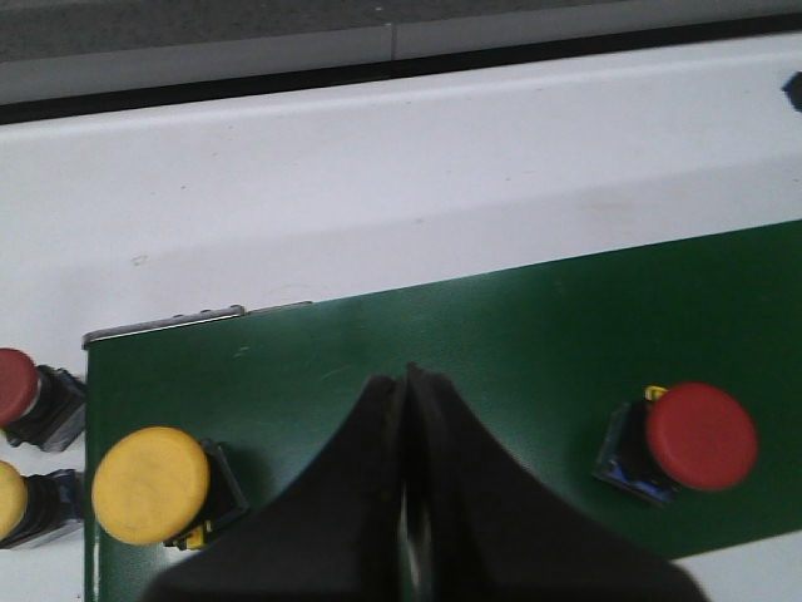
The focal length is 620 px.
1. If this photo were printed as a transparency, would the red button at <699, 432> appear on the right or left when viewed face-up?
Right.
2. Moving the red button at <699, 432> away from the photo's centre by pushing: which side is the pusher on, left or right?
Left.
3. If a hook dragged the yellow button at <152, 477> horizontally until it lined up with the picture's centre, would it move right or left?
Right.
